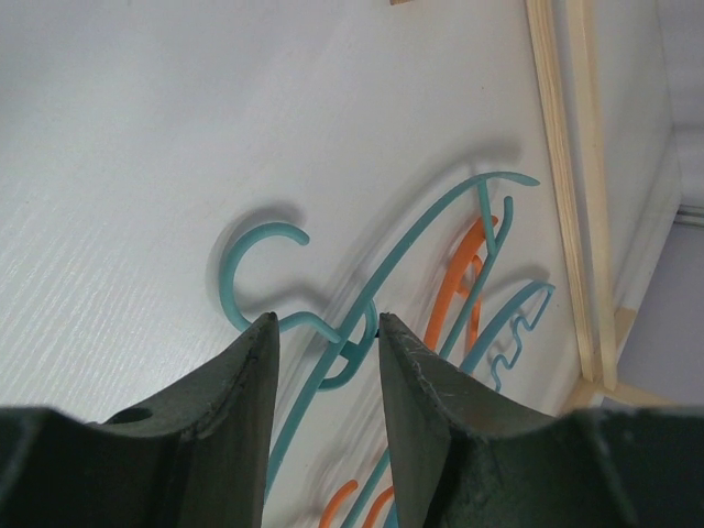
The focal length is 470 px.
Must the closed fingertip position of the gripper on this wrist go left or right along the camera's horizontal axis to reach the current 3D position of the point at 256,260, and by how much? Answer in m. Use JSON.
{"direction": "left", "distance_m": 0.040}

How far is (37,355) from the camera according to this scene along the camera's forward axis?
0.174 metres

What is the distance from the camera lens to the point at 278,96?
224 millimetres

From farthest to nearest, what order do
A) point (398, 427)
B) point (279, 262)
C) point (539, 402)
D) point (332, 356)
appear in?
1. point (539, 402)
2. point (332, 356)
3. point (279, 262)
4. point (398, 427)

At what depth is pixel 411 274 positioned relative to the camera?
332mm

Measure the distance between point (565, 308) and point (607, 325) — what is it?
0.176 ft

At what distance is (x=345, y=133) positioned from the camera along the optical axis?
0.259 metres

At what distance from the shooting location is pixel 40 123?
0.519 ft

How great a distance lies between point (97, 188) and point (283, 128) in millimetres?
91

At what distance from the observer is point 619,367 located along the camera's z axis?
846 millimetres

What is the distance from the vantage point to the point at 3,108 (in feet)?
0.492

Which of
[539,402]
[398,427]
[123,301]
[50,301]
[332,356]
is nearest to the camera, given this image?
[398,427]

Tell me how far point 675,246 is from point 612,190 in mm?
395

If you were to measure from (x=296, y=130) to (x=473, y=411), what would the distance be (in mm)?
190

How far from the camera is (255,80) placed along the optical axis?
21.3cm

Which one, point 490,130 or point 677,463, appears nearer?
point 677,463

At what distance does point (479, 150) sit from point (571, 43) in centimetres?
10.4

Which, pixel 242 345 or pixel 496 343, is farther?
pixel 496 343

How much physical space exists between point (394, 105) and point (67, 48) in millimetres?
175

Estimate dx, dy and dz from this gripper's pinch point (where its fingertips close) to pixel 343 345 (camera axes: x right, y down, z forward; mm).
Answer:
(2, 33, 144)

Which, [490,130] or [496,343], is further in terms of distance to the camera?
[496,343]

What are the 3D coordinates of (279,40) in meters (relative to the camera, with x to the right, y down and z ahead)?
(-0.033, -0.104, 0.217)

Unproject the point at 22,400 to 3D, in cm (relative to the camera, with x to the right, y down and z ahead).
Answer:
(-12.6, 5.2, 17.4)

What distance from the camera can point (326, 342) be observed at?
0.286 meters

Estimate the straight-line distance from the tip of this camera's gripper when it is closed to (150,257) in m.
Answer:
0.094

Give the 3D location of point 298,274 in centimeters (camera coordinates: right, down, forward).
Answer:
(-2.9, 0.6, 25.8)

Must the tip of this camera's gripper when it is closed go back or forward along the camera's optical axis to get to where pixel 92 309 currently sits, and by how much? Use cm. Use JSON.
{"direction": "forward", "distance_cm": 3.6}
